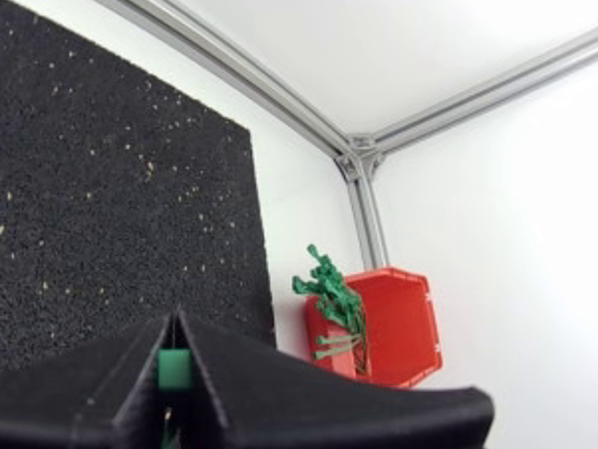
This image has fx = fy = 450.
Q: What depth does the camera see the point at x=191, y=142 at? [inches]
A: 17.8 in
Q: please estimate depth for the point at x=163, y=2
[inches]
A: 17.9 in
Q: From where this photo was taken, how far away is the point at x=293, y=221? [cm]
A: 62.3 cm
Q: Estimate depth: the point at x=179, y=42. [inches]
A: 19.8 in
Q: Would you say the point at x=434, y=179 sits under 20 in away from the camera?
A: no
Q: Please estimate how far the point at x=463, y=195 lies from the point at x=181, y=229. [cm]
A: 58.1 cm
